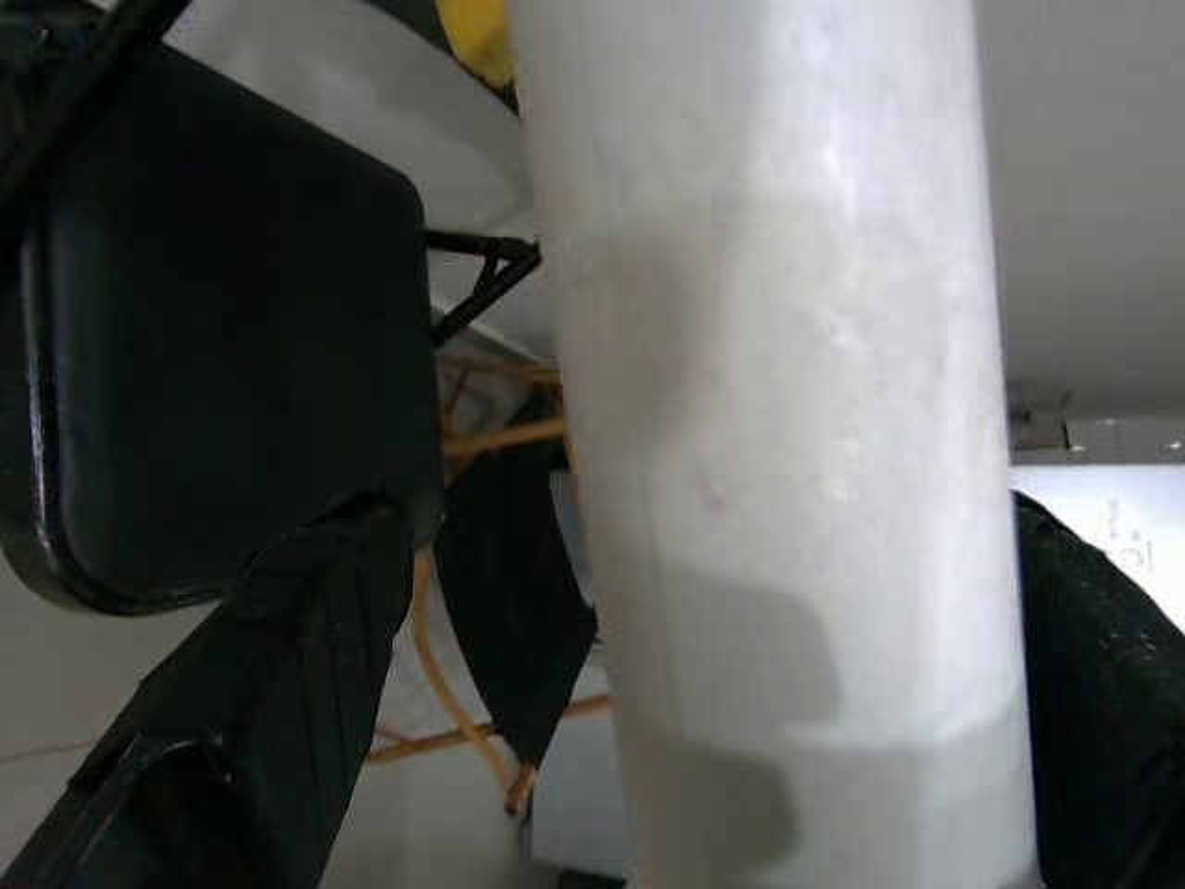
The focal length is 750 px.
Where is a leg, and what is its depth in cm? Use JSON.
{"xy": [778, 463], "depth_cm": 6.1}
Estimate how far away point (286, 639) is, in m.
0.071
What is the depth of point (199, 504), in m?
0.492
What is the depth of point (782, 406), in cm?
6.0
